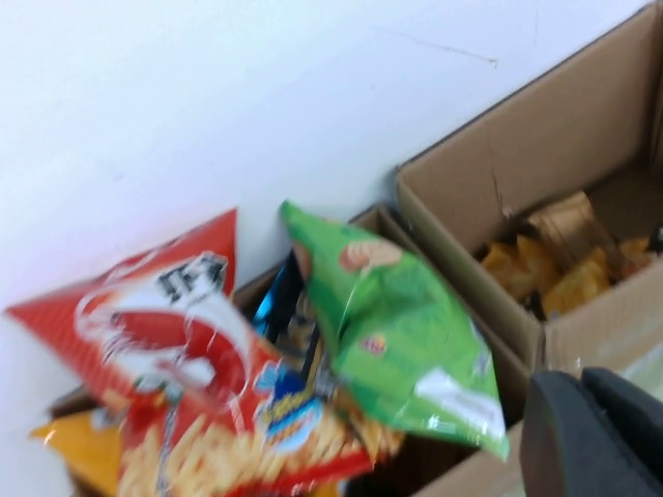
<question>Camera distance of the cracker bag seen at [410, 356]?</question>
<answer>About 15.6 inches.</answer>
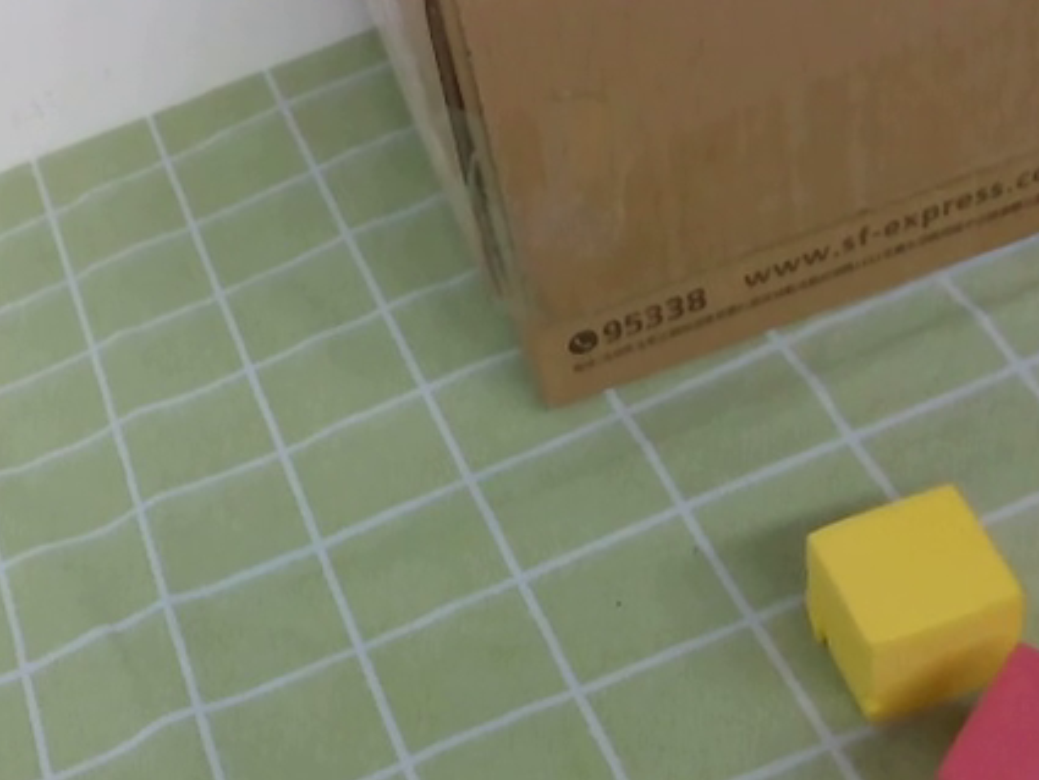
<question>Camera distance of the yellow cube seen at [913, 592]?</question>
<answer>About 13.4 inches.</answer>
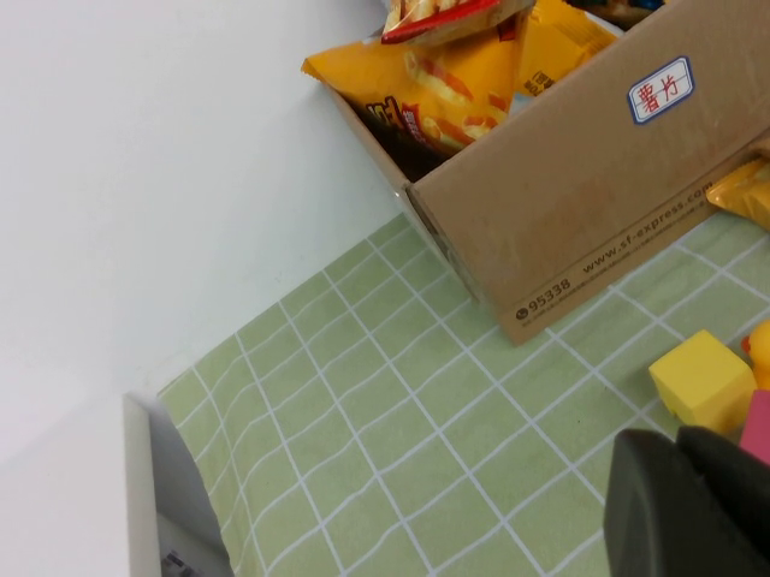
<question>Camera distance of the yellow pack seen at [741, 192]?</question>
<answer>About 17.6 inches.</answer>
